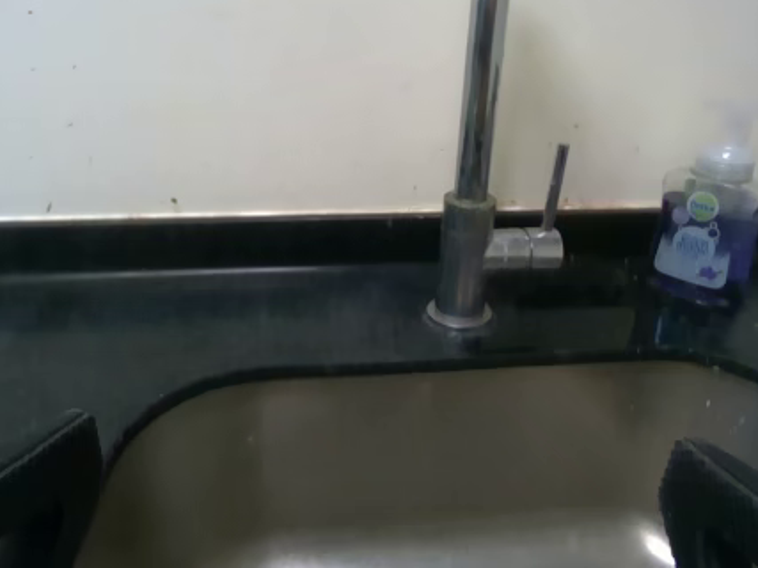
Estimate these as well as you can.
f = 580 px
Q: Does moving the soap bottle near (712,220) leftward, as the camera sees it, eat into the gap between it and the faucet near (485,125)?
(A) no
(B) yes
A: B
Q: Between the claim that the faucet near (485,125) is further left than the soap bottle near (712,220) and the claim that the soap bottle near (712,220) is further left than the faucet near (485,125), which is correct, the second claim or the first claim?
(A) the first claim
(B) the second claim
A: A
